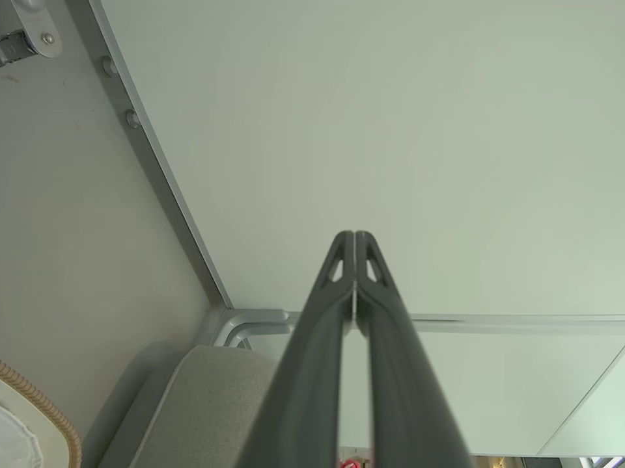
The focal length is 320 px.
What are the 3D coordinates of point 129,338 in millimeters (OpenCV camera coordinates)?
(-371, 213, 684)

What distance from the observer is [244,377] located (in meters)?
0.63

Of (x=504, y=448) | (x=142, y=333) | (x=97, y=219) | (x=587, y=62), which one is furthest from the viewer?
(x=504, y=448)

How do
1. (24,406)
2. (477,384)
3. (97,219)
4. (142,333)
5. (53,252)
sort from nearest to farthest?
(24,406), (53,252), (97,219), (142,333), (477,384)

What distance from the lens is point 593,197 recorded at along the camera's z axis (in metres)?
0.54

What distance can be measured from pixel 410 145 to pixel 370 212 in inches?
6.54

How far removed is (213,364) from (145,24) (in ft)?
2.02

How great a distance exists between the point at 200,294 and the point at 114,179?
410mm

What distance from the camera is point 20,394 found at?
34.7cm

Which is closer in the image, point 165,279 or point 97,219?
point 97,219

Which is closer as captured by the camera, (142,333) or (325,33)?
(325,33)

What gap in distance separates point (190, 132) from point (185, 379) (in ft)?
1.54

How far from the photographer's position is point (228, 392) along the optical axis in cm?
60.2

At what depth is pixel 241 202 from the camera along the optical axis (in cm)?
70.2

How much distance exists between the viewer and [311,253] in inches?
30.05

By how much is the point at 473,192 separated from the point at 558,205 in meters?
0.17

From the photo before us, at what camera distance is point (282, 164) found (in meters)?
0.63

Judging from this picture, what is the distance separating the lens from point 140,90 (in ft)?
1.91

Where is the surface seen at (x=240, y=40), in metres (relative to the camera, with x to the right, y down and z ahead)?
(-0.113, -0.307, 0.501)

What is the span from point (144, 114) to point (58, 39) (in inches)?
6.92

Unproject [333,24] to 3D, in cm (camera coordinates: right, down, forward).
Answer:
(3.2, -31.7, 46.3)

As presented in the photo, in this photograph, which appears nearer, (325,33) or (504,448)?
(325,33)

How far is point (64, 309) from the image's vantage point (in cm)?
54.9
